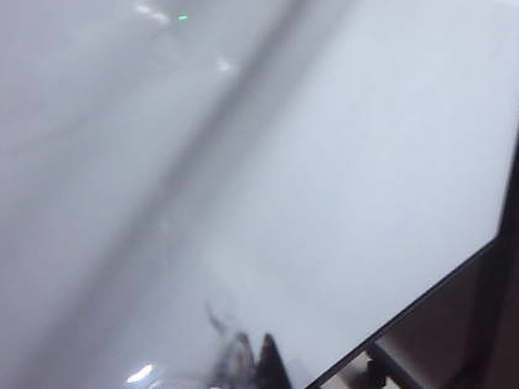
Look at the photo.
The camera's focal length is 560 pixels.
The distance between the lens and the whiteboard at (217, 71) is 0.34 m.
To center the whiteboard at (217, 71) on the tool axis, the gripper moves 0.05 m to the left and 0.05 m down.
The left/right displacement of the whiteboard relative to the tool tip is 0.05 m to the left.
